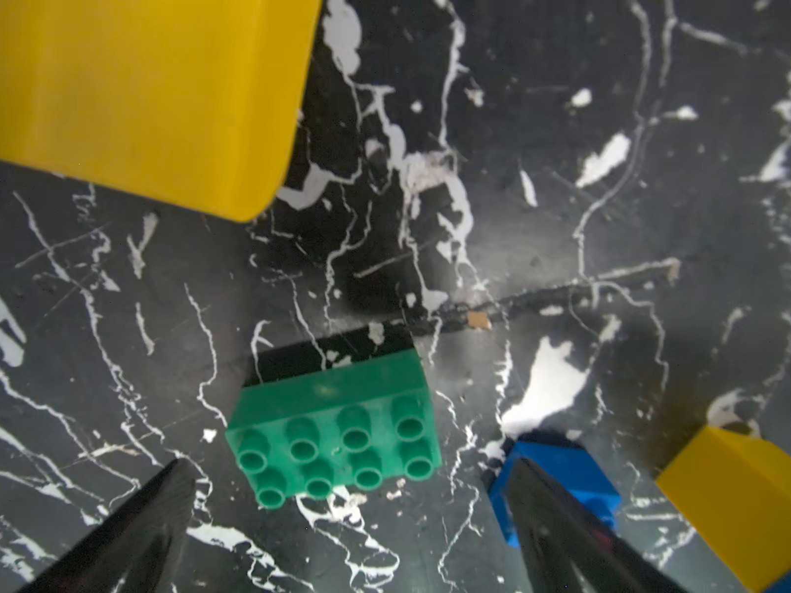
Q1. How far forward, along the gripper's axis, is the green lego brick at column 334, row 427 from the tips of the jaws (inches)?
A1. 0.3 in

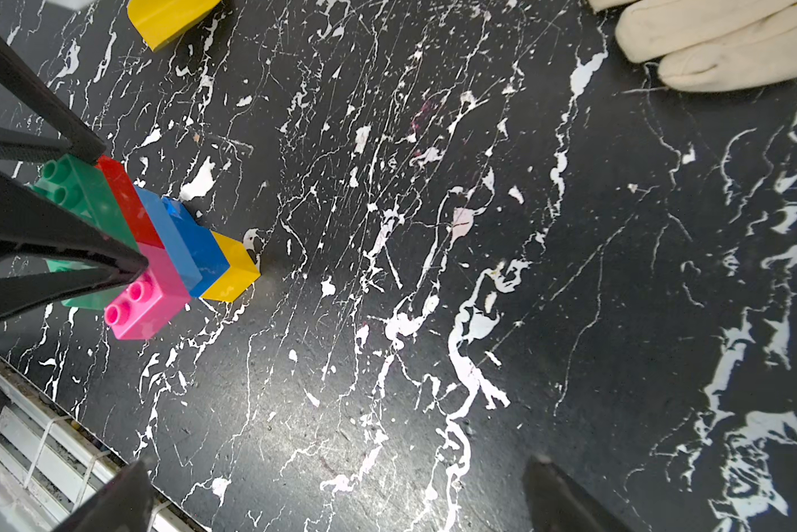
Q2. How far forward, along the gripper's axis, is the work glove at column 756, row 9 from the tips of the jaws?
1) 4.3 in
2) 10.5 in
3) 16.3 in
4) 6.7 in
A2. 4

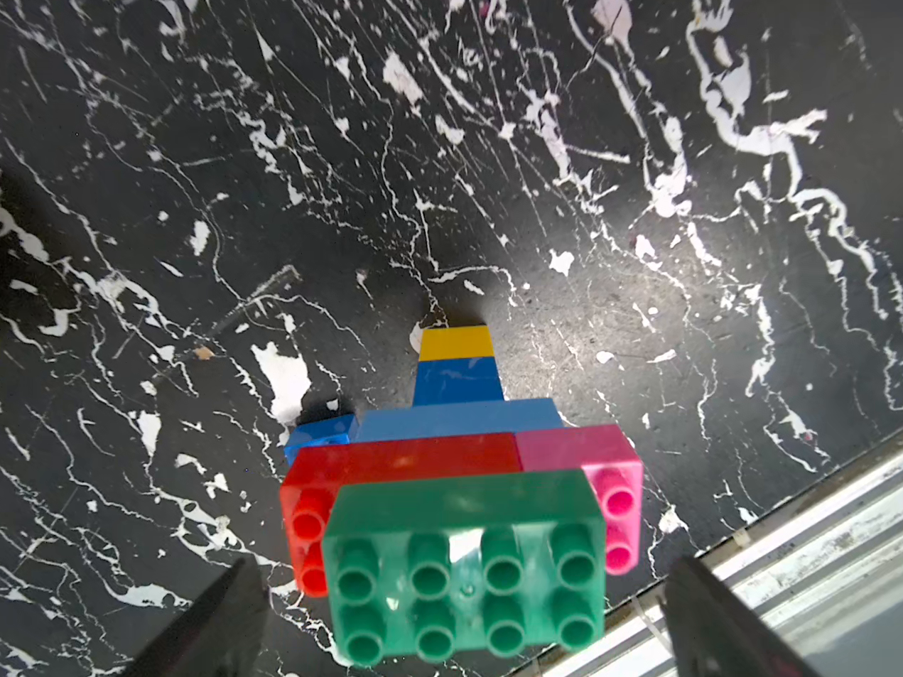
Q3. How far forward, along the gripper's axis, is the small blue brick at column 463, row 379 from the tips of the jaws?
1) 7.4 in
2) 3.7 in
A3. 2

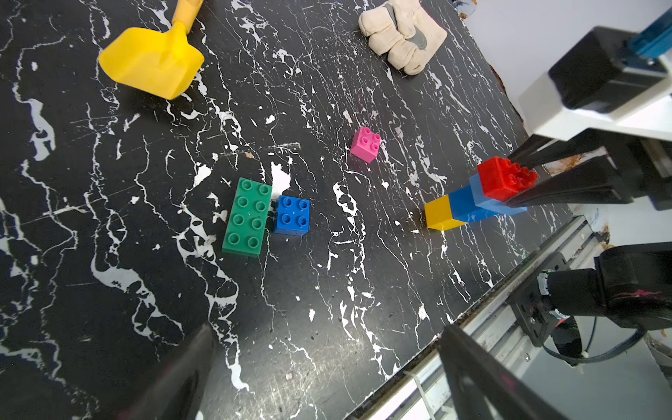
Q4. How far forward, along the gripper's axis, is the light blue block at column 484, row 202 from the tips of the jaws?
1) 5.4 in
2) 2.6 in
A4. 1

